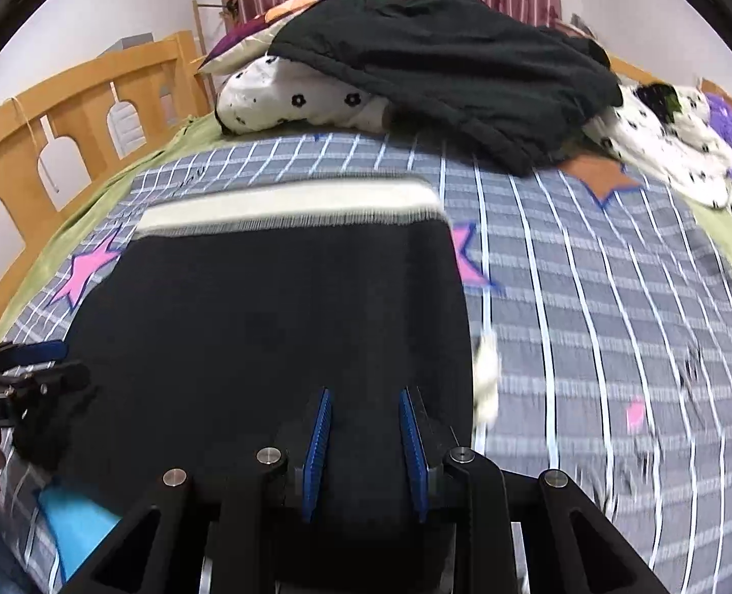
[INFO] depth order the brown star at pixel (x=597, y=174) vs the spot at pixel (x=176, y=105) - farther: spot at pixel (x=176, y=105)
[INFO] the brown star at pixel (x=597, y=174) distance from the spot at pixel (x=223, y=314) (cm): 49.2
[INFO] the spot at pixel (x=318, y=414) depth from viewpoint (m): 0.098
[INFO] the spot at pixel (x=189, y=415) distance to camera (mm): 129
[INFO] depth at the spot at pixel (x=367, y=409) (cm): 12.0
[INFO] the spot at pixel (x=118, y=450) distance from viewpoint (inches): 4.4
